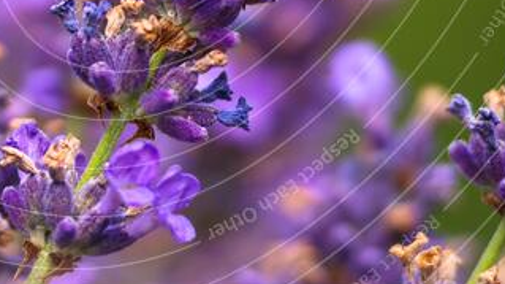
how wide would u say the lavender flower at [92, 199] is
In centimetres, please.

1.3 cm.

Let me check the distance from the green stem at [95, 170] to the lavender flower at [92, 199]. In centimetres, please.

0.3 cm.

